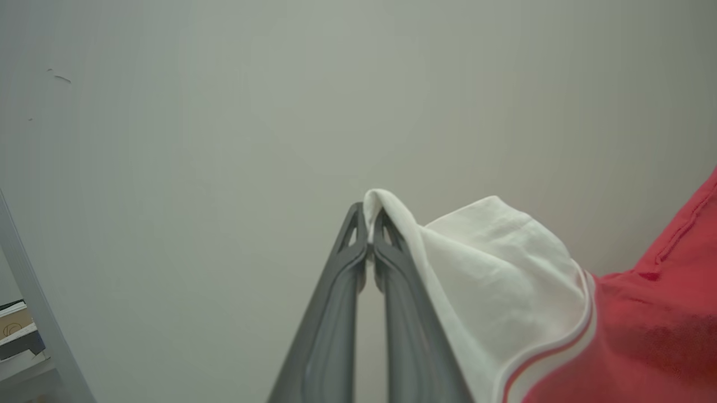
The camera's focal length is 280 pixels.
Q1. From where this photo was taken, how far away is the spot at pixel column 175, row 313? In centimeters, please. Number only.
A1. 38.7

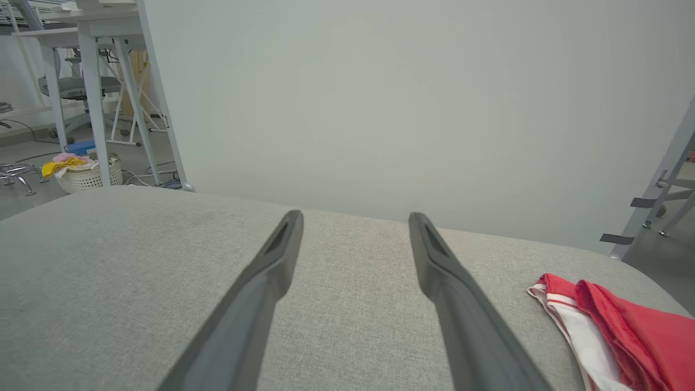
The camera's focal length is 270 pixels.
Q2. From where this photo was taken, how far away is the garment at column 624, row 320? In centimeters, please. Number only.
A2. 22.6

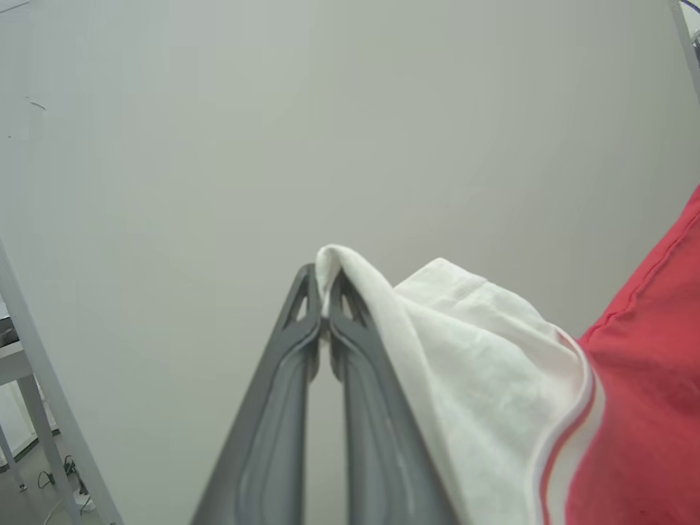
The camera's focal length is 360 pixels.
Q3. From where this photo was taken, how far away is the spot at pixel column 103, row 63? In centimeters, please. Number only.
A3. 42.0

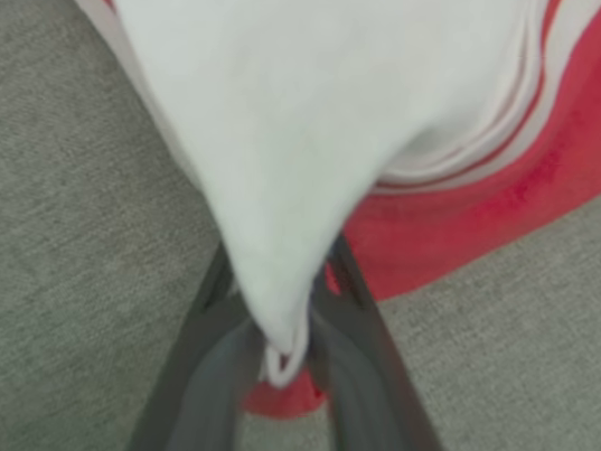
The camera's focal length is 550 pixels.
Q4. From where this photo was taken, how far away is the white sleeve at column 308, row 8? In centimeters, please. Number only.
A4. 11.1

